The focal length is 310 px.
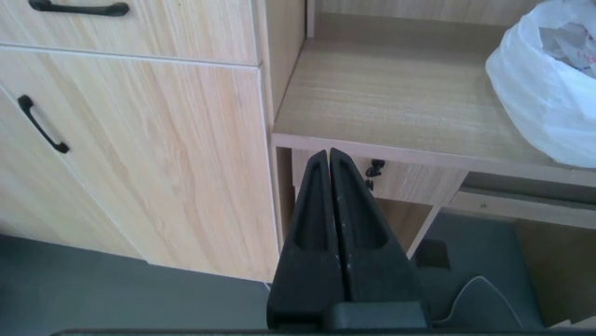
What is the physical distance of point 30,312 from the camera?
2.752 feet

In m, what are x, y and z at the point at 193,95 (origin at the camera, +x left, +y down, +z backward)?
(0.150, -0.114, -0.457)

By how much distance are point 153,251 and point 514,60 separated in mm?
876

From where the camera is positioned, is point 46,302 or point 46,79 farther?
point 46,302

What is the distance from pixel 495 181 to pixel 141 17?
59.4 centimetres

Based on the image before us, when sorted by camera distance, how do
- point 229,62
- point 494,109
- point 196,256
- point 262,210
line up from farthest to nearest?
point 196,256 > point 262,210 > point 494,109 > point 229,62

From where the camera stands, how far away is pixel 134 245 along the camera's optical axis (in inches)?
31.52

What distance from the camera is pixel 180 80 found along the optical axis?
0.44 meters

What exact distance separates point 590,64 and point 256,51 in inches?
22.50

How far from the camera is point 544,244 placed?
0.91 metres

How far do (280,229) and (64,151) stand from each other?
17.22 inches

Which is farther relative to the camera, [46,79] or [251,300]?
[251,300]

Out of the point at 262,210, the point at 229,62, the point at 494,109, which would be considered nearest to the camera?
the point at 229,62

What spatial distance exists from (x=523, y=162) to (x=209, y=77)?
1.558 ft

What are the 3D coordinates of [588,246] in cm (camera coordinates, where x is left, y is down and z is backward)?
(-75.5, 19.0, -77.8)

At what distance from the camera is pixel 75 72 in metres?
0.45

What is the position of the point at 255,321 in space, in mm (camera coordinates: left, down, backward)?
(104, 405, -830)

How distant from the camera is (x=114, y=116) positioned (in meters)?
0.50

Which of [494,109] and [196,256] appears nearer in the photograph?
[494,109]

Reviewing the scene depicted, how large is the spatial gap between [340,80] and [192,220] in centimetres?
43.4

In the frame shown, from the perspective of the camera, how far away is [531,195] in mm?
525

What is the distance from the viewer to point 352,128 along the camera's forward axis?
0.49 meters

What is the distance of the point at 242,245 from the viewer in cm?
72.9
